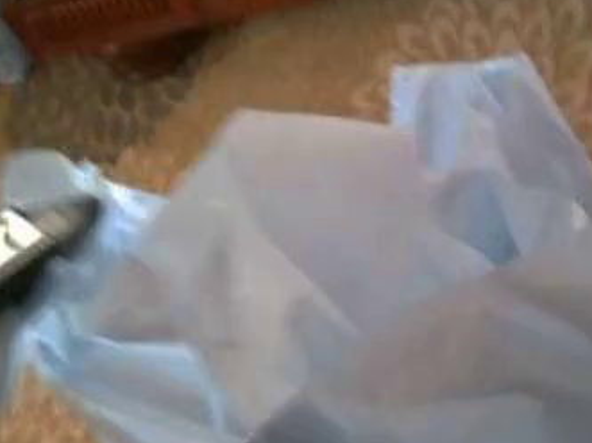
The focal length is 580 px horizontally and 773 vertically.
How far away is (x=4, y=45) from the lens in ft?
3.43

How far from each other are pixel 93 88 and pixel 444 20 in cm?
56.6

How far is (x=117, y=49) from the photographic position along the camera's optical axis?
0.91 m

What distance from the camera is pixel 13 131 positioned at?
3.407 feet

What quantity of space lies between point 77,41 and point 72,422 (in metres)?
0.39

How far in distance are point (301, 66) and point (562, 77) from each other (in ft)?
1.17

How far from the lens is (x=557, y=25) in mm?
689

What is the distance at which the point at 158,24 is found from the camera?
83.6 cm

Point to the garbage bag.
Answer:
(435,336)

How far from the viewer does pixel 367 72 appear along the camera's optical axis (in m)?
0.78

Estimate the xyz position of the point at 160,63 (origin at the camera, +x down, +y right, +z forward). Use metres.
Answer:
(-0.178, -0.198, 0.938)

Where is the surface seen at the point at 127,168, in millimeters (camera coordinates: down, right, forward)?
(-56, -234, 896)

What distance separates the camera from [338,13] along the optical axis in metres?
0.85

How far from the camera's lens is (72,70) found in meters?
1.05
